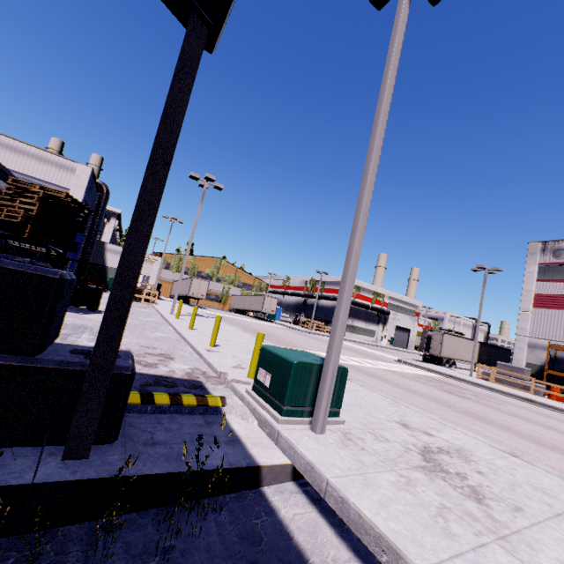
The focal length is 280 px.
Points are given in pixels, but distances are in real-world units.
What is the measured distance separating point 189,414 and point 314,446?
7.25ft

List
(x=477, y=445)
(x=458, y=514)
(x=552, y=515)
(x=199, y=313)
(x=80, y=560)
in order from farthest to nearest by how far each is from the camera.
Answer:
(x=199, y=313) > (x=477, y=445) > (x=552, y=515) > (x=458, y=514) > (x=80, y=560)

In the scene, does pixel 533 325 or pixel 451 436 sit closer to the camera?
pixel 451 436

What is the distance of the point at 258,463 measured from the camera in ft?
12.7

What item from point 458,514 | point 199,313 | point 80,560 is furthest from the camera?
point 199,313

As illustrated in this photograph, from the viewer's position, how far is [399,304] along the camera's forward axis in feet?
196

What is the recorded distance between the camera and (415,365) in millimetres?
24609

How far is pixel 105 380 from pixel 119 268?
1.29 m

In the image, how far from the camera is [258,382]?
230 inches

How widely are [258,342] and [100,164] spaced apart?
257ft

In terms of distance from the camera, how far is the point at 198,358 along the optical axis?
29.2ft

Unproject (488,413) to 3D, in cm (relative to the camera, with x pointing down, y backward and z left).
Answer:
(525, -1123, -823)

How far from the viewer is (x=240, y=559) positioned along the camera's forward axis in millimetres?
2746

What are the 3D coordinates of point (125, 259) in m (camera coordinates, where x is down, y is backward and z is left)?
(-0.26, -3.31, 1.84)

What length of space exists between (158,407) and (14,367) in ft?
7.18

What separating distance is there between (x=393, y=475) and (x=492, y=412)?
35.5 feet

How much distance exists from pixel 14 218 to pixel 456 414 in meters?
17.1

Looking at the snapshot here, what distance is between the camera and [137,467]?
10.6 ft

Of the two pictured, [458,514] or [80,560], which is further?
[458,514]

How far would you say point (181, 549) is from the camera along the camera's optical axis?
275cm

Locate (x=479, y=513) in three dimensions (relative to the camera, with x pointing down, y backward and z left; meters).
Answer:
(2.82, -3.44, -2.41)

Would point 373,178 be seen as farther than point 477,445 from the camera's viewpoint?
No

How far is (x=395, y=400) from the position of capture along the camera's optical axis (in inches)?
333
